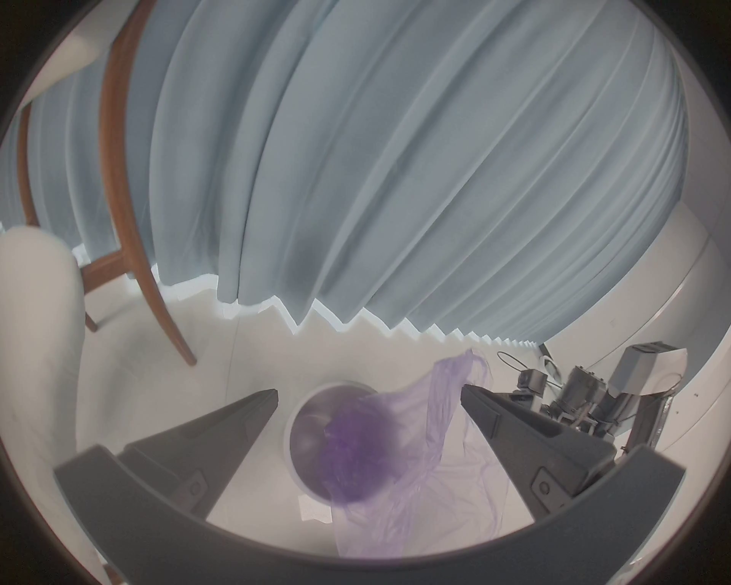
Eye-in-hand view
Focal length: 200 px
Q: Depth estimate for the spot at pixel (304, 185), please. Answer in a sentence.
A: Looking through the camera, the spot at pixel (304, 185) is about 387 millimeters away.
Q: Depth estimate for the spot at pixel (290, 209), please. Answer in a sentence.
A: Looking through the camera, the spot at pixel (290, 209) is about 409 millimeters away.
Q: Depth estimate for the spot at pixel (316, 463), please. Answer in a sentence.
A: Looking through the camera, the spot at pixel (316, 463) is about 406 millimeters away.
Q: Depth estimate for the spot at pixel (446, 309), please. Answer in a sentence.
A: Looking through the camera, the spot at pixel (446, 309) is about 802 millimeters away.
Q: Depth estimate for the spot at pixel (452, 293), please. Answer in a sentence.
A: Looking through the camera, the spot at pixel (452, 293) is about 762 millimeters away.
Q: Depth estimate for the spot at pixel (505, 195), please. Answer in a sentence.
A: Looking through the camera, the spot at pixel (505, 195) is about 440 millimeters away.
